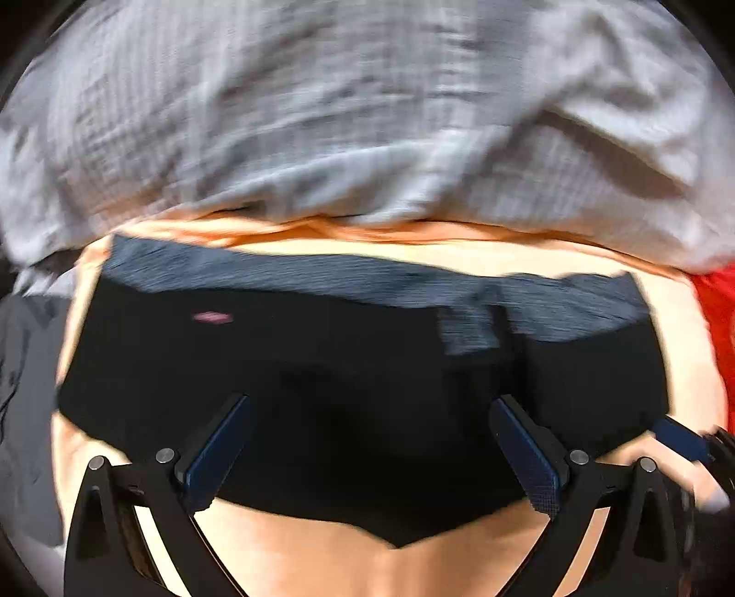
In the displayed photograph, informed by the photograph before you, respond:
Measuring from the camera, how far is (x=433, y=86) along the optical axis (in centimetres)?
14.0

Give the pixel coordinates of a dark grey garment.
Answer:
(28,368)

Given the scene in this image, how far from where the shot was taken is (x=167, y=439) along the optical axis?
138 millimetres

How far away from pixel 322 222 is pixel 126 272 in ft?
0.707

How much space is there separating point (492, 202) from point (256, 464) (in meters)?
0.267

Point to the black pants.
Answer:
(349, 368)

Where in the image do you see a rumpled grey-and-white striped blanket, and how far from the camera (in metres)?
(368, 115), 0.164 metres

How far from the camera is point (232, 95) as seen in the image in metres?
0.134

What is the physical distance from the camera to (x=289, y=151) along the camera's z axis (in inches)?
6.90

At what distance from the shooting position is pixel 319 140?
173 mm

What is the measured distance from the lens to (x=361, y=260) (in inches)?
9.25

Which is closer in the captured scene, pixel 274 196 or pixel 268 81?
pixel 268 81

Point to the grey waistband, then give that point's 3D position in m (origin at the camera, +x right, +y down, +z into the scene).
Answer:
[285,271], at (-0.068, -0.032, 0.224)

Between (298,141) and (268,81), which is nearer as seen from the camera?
(268,81)

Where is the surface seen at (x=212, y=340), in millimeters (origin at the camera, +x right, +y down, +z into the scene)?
(-113, 23, 183)

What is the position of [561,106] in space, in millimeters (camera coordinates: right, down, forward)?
(139, -147, 127)

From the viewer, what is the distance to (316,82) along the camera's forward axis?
0.457 ft

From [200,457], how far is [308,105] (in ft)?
0.661

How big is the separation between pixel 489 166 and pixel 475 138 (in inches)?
1.24

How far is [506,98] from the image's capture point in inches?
5.36

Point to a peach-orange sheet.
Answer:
(460, 565)

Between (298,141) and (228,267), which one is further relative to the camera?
(228,267)
